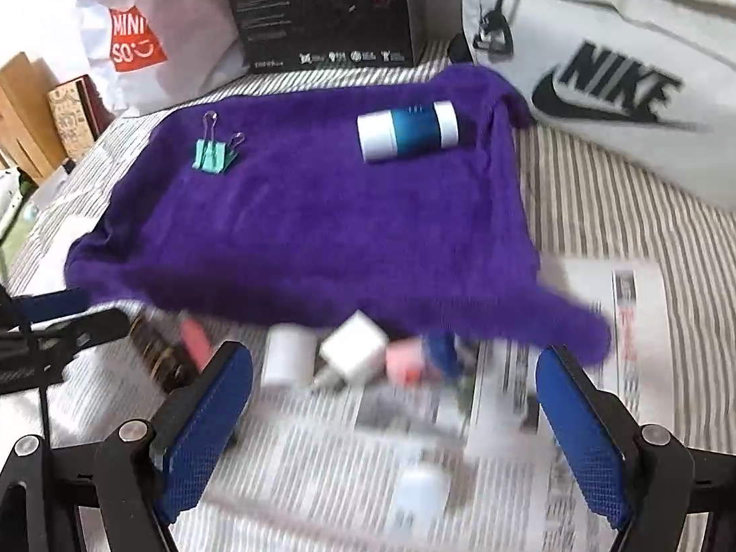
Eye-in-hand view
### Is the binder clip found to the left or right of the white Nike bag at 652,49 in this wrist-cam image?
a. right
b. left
b. left

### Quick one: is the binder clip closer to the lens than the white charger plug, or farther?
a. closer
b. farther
b. farther

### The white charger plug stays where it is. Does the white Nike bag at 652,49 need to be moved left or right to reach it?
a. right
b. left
b. left

